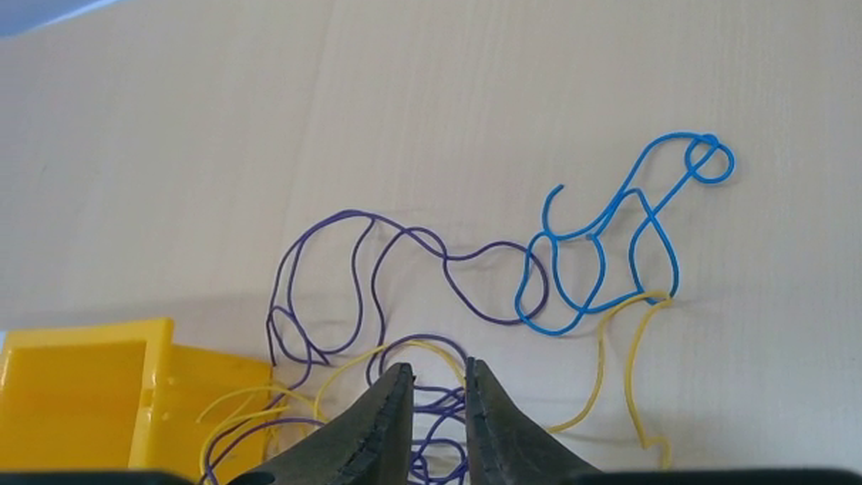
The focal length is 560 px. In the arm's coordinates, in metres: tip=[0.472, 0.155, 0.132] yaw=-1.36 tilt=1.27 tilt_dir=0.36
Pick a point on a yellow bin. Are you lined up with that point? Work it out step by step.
Yellow bin: pixel (100, 397)
Spot straight below the gripper: (552, 424)
Offset right in the image ≈ -0.250 m
Offset up in the image ≈ 0.028 m
Image right, in the arm's axes = (cos(yaw), sin(yaw)) = (cos(-1.36), sin(-1.36)) = (0.209, -0.978)
Image up, in the arm's axes = (-sin(yaw), cos(yaw)) = (0.978, 0.209)
Move = offset right · image right + offset up · image up = -0.250 · (0.209, -0.978) + 0.028 · (0.978, 0.209) = (-0.025, 0.250) m
New position = tip + move = (0.472, 0.155) + (-0.025, 0.250) = (0.447, 0.405) m
Distance to move = √((-0.025)² + 0.250²) = 0.251 m
Lined up (within 0.02 m)? 0.251 ≥ 0.02, so no
